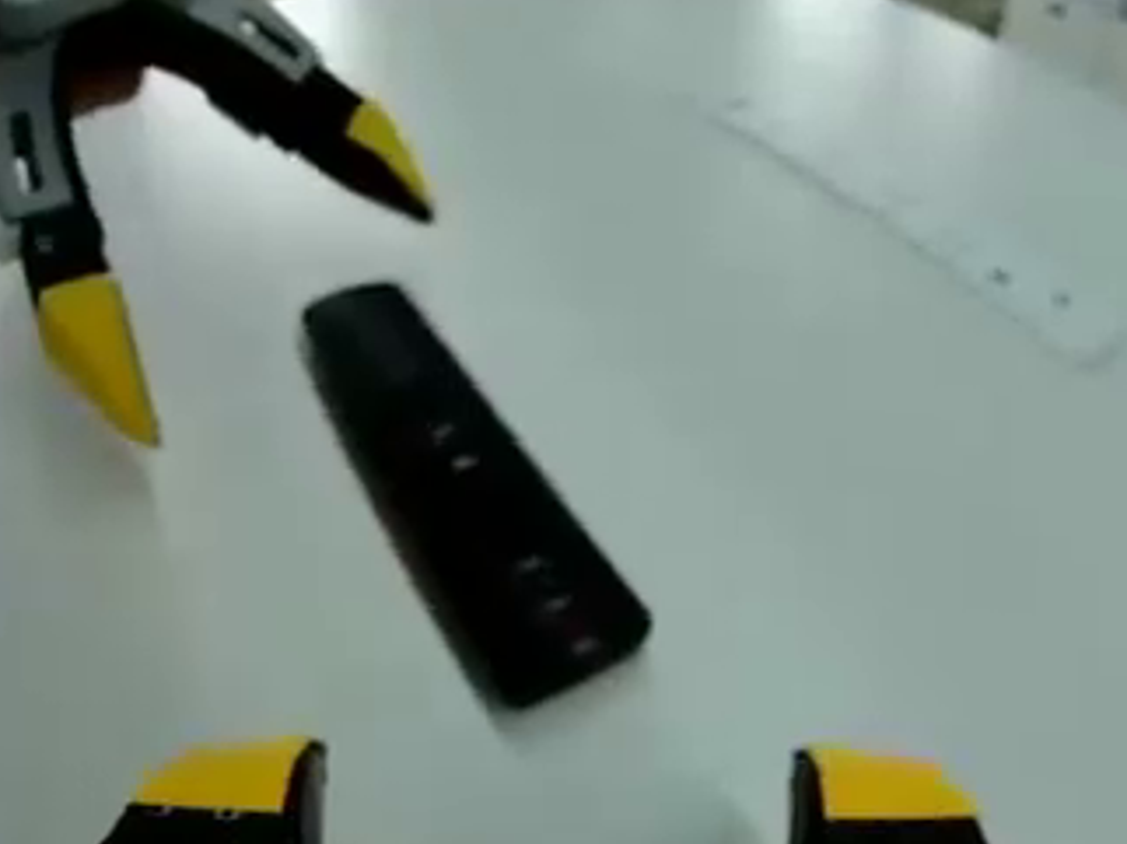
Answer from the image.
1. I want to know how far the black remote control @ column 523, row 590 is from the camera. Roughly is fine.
Roughly 17 centimetres.
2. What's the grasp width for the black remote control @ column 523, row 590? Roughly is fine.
Roughly 4 centimetres.
